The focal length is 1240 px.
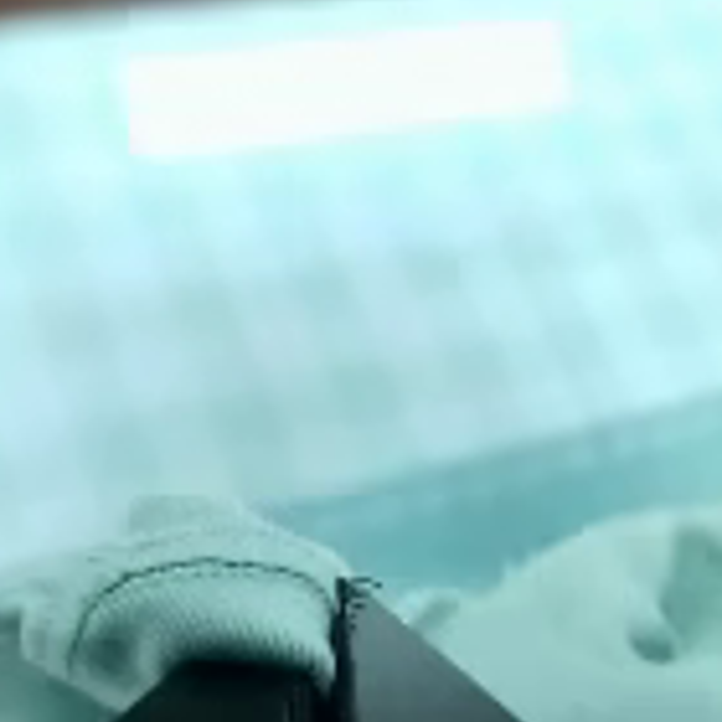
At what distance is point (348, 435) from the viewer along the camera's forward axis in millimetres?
716

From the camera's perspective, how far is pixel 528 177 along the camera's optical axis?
33.87 inches

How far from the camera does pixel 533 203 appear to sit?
0.850 m

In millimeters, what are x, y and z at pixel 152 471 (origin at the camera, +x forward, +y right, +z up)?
(667, -113, -60)

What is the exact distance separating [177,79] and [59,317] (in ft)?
0.658

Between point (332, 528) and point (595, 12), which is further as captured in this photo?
point (595, 12)

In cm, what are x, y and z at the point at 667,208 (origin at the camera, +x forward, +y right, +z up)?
(88.6, 21.6, 10.7)

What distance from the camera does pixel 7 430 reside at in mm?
653

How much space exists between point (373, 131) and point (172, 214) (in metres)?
0.161

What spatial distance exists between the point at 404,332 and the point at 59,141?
23.9 cm

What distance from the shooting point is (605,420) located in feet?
2.559

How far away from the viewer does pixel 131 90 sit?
794 millimetres

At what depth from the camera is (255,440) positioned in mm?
696

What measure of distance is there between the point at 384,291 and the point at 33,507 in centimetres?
25.9

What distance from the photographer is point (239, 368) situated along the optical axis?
716mm

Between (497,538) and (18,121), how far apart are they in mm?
379

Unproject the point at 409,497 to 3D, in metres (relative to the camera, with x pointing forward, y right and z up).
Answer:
(0.711, 0.028, -0.079)

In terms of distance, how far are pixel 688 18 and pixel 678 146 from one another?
14.1 cm

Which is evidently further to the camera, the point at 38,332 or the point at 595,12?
the point at 595,12

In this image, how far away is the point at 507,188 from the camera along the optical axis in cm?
84.9
